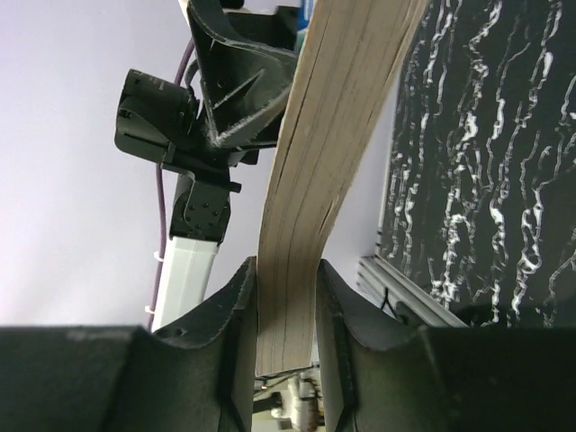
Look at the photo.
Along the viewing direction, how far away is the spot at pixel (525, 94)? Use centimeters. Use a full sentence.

From where the picture was taken, the spot at pixel (525, 94) is about 43.0 cm away.

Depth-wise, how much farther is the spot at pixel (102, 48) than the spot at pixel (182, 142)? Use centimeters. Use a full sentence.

With the spot at pixel (182, 142) set to zero depth, the spot at pixel (102, 48) sits at 35.1 cm.

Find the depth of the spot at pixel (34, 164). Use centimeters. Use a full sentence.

From the lens, the spot at pixel (34, 164) is about 71.0 cm away.

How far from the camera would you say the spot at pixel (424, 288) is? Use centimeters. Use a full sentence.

The camera is separated from the spot at pixel (424, 288) by 64.2 cm.

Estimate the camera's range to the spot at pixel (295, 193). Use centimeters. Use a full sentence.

Seen from the camera, the spot at pixel (295, 193) lies at a depth of 11.6 cm.

